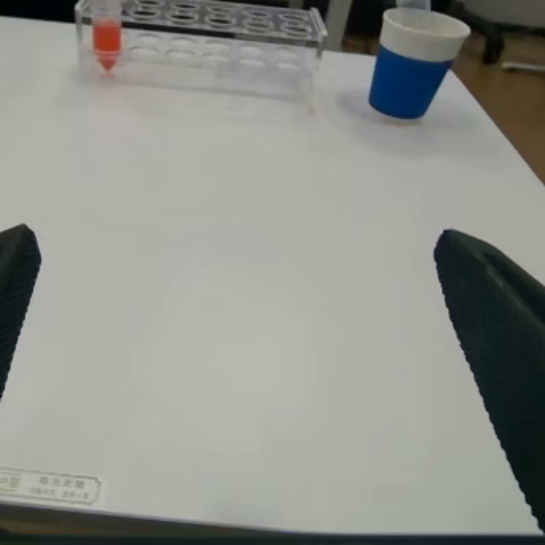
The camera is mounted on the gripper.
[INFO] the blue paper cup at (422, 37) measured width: 6.4 cm
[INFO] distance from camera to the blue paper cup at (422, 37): 44.7 cm
